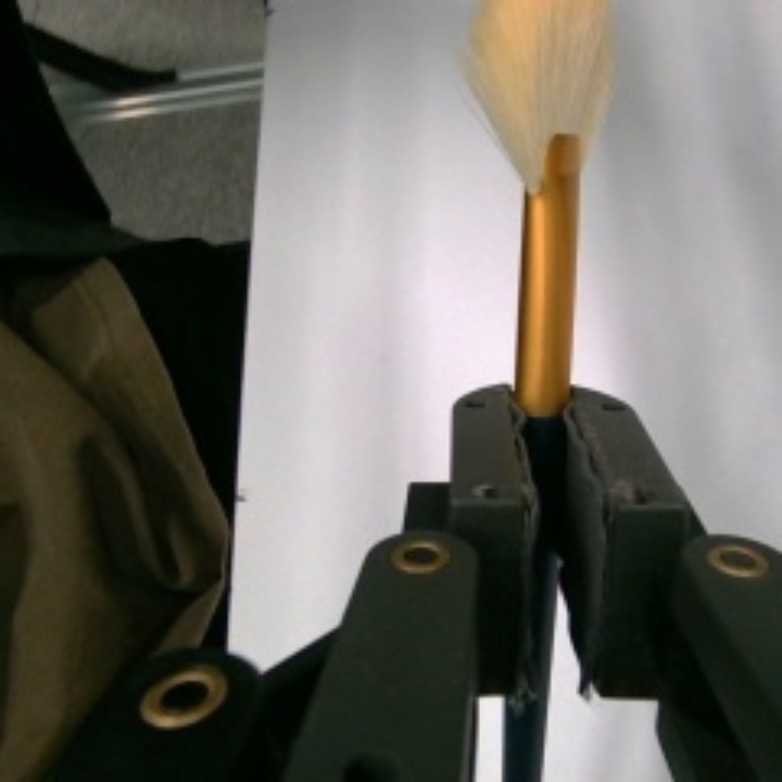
- Quick question, how long is the gold ferrule? Answer in a sentence.
- End to end, the gold ferrule spans about 35 mm.
- Estimate depth: the gold-ferruled makeup brush at (539, 40). Answer in a sentence.
- The z-distance from the camera to the gold-ferruled makeup brush at (539, 40) is 85 mm.
- How far are the gold ferrule at (549, 203) and the gold-ferruled makeup brush at (539, 40) from each other? Answer in a sentence.
- The distance of the gold ferrule at (549, 203) from the gold-ferruled makeup brush at (539, 40) is about 19 mm.
